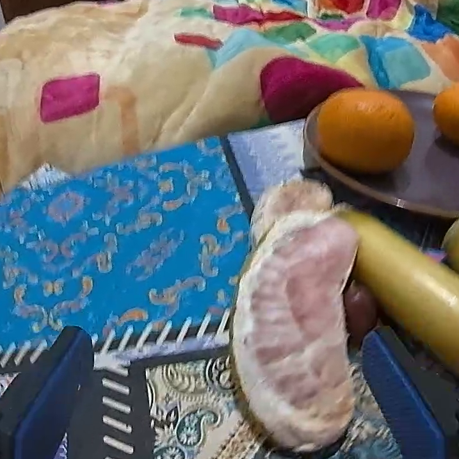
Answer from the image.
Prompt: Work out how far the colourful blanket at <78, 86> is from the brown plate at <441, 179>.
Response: 476 millimeters

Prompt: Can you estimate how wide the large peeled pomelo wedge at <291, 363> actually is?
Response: 48 millimeters

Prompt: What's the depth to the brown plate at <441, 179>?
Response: 256 millimeters

